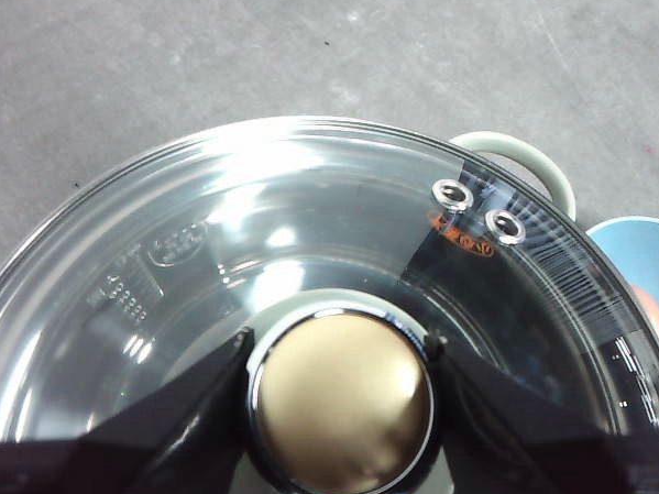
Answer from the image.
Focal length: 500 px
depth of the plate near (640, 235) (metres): 0.30
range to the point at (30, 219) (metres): 0.34
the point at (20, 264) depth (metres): 0.18
